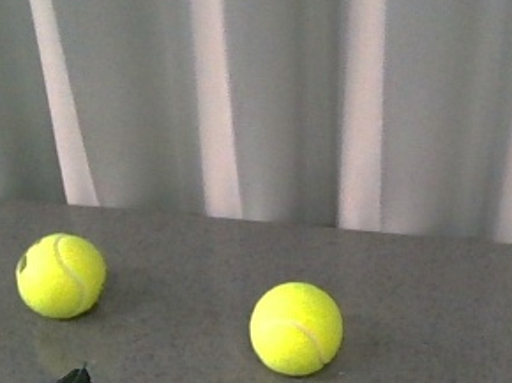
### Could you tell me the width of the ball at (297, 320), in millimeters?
About 66 millimetres.

